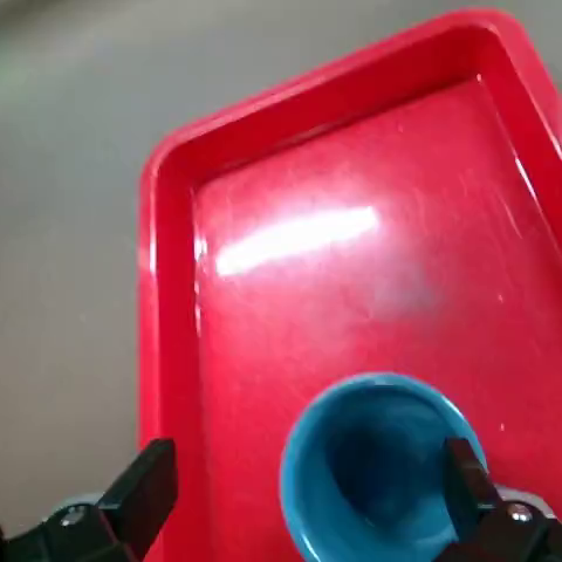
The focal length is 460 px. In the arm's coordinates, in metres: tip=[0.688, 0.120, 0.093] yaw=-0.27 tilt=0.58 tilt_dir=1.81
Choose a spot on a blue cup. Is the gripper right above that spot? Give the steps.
Blue cup: pixel (372, 474)
Where the gripper would land: (366, 448)
Gap right in the picture ≈ 0.001 m
Gap up in the picture ≈ -0.011 m
Picture right, in the arm's axes = (cos(yaw), sin(yaw)) = (cos(-0.27), sin(-0.27)) = (0.964, -0.267)
Picture up, in the arm's axes = (-sin(yaw), cos(yaw)) = (0.267, 0.964)
Move = gap right * picture right + gap up * picture up = 0.001 * (0.964, -0.267) + (-0.011) * (0.267, 0.964) = (-0.002, -0.011) m
New position = tip + move = (0.688, 0.120) + (-0.002, -0.011) = (0.686, 0.109) m
Length of the move = sqrt((-0.002)^2 + (-0.011)^2) = 0.011 m
Lined up (within 0.02 m)? 0.011 < 0.02, so yes
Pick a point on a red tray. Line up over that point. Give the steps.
Red tray: pixel (313, 281)
Where the gripper would land: (366, 448)
Gap right in the picture ≈ -0.034 m
Gap up in the picture ≈ 0.097 m
Picture right, in the arm's axes = (cos(yaw), sin(yaw)) = (cos(-0.27), sin(-0.27)) = (0.964, -0.267)
Picture up, in the arm's axes = (-sin(yaw), cos(yaw)) = (0.267, 0.964)
Move = gap right * picture right + gap up * picture up = -0.034 * (0.964, -0.267) + 0.097 * (0.267, 0.964) = (-0.007, 0.103) m
New position = tip + move = (0.688, 0.120) + (-0.007, 0.103) = (0.681, 0.223) m
Length of the move = sqrt((-0.007)^2 + 0.103^2) = 0.103 m
Already lined up (within 0.02 m)? 0.103 >= 0.02, so no
